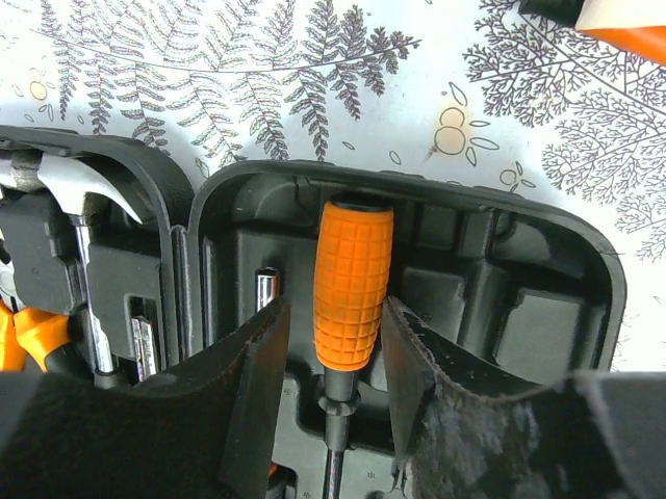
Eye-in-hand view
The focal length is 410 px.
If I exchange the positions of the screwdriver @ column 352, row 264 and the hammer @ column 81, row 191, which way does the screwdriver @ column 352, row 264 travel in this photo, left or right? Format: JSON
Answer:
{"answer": "left"}
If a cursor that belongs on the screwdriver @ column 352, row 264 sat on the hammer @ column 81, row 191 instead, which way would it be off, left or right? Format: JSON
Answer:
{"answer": "left"}
